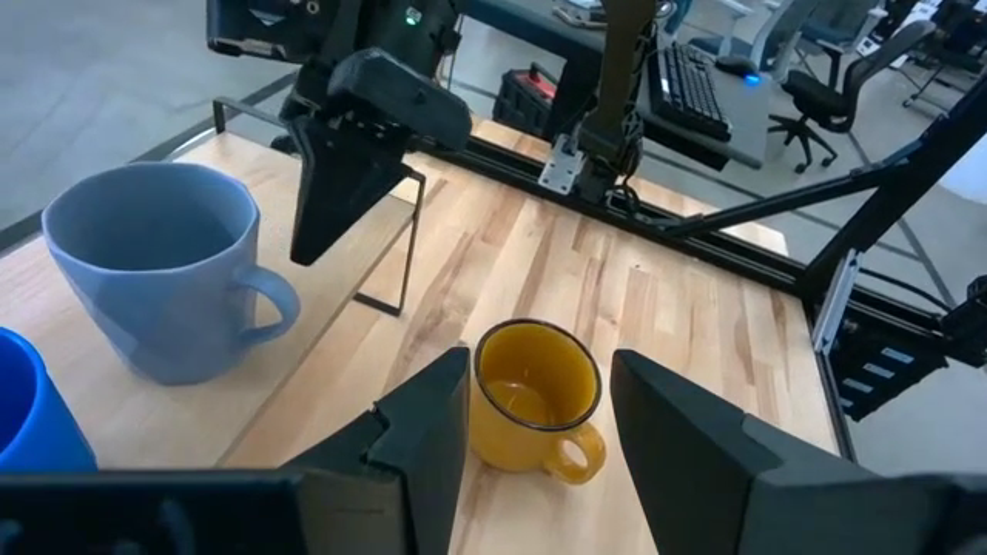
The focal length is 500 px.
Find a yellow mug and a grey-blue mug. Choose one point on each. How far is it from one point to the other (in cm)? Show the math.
Yellow mug: at (535, 386), depth ≈ 51.7 cm
Grey-blue mug: at (151, 225), depth ≈ 26.3 cm
Gap in the image plane ≈ 26.2 cm
Depth gap = 51.7 - 26.3 = 25.4 cm
Straight-line distance = √(gap in the image plane² + depth gap²) = √(26.2² + 25.4²) = 36.5 cm
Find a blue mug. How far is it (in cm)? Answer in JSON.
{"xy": [42, 441], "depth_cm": 17.0}
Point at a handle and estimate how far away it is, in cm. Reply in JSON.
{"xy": [583, 437], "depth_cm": 42.8}
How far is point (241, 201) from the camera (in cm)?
25.9
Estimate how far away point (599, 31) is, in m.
1.22
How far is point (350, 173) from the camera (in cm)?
25.2
